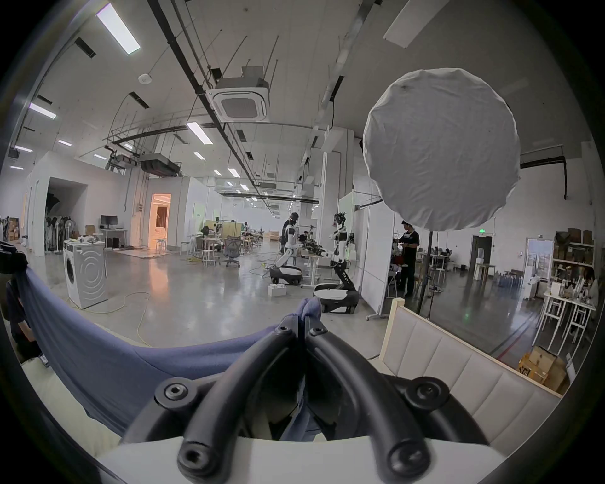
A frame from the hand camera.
Query: is pixel 419,351 more distant from the lens than pixel 183,203
Answer yes or no.
Result: No
Query: closest to cam between pixel 237,232 and pixel 311,115?
Result: Pixel 311,115
Query: distance from camera to pixel 407,234 in meters?
Result: Roughly 3.52 m
Query: what is distance of pixel 425,143 to the camera
In meters, please.
Result: Roughly 0.57 m
Query: If I'm looking through this camera, how far away is pixel 449,203 in meters?
Result: Roughly 0.68 m
Query: what's the real distance pixel 311,115 to pixel 425,143
In meters, please.
Result: Roughly 5.42 m
Query: Pixel 419,351 to pixel 449,203, how far in meters?
Result: Roughly 0.71 m
